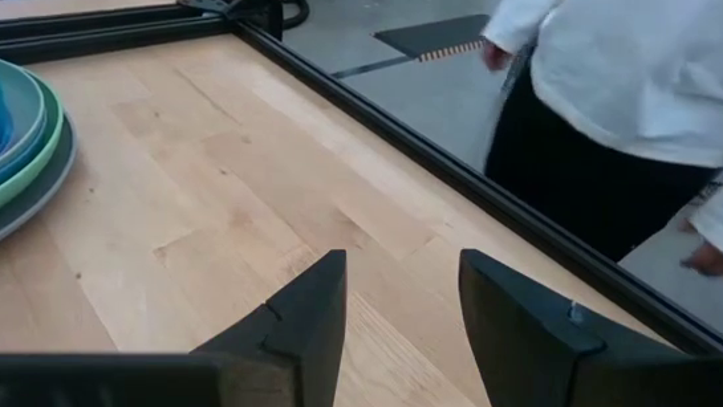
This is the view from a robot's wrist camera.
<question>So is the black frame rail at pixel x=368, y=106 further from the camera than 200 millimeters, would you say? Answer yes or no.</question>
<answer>Yes</answer>
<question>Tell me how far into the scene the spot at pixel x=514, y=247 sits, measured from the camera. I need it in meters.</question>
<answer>0.366 meters</answer>
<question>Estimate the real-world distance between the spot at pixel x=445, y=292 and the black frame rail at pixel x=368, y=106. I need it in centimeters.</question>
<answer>23.6 centimeters</answer>
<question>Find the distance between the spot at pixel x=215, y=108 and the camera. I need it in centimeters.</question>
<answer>44.2 centimeters</answer>
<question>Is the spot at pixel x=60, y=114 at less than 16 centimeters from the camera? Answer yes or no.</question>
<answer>No</answer>
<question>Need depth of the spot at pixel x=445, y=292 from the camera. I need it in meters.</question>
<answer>0.318 meters</answer>
